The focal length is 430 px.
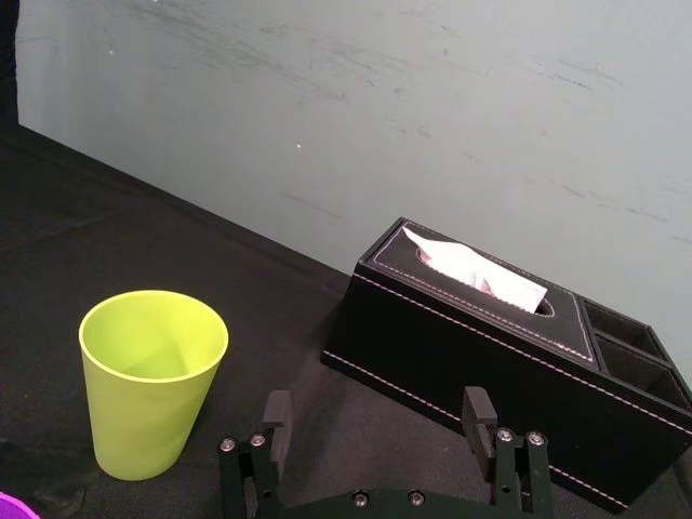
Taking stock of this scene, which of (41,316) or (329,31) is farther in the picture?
(329,31)

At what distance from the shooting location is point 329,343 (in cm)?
32.9

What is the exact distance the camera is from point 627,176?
575 millimetres

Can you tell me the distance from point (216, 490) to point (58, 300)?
0.188 meters

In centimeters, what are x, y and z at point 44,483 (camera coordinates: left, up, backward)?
(14.5, -10.4, -20.1)

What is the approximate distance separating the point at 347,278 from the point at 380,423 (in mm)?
192

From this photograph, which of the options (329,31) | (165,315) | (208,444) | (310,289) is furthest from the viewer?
(329,31)

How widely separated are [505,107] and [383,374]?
453 mm

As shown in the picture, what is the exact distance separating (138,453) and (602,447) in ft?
0.925

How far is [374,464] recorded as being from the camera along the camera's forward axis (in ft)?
0.889

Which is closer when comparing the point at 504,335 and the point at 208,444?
the point at 208,444

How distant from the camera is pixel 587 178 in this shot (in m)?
0.592

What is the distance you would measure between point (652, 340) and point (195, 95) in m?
0.748

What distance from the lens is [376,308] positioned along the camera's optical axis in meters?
0.303

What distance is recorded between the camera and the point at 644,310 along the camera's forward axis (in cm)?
62.7

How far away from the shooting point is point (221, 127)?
750 millimetres

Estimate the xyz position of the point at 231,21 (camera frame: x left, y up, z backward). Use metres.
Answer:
(0.190, 0.394, -0.678)

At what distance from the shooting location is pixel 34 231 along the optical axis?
0.365m

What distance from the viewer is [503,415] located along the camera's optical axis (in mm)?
299

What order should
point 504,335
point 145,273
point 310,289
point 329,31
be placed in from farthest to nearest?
point 329,31 > point 310,289 > point 145,273 > point 504,335

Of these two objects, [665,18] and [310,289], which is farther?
[665,18]

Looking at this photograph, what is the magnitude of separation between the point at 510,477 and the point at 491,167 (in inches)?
21.92

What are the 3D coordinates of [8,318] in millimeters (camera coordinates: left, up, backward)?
(227, -35, -279)
